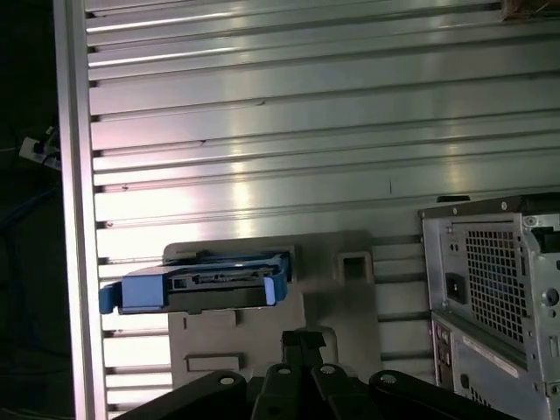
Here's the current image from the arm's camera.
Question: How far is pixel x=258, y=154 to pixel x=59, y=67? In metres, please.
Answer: 0.249 meters.

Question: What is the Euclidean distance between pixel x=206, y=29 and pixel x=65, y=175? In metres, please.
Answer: 0.228 meters.

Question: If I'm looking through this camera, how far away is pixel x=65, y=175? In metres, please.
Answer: 0.386 meters.

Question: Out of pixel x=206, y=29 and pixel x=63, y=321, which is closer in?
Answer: Pixel x=206, y=29.

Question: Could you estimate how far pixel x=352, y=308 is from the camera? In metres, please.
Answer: 0.356 meters.

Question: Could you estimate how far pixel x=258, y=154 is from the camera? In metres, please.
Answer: 0.376 meters.

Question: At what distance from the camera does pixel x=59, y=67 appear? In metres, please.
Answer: 0.390 meters.

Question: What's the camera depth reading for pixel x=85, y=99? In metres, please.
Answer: 0.388 meters.

